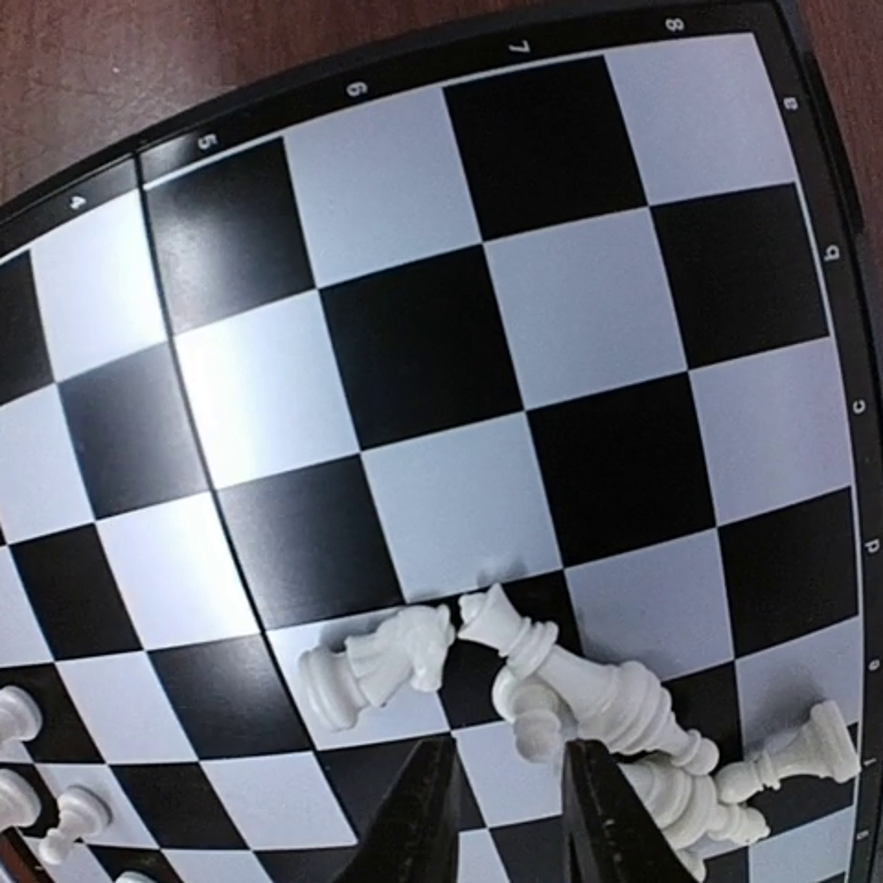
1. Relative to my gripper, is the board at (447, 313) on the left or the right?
Should be left.
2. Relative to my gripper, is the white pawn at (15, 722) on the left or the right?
Should be left.
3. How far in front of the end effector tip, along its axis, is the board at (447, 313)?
Roughly 48 millimetres ahead of the tips.
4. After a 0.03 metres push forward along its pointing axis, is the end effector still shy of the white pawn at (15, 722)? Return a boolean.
false
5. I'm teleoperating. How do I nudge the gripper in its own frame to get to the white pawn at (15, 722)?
It's 130 millimetres left, 30 millimetres down and 15 millimetres forward in the gripper's frame.
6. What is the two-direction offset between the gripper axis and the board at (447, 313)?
Aligning the claw with the board at (447, 313) in the tool frame takes 11 millimetres left and 63 millimetres up.
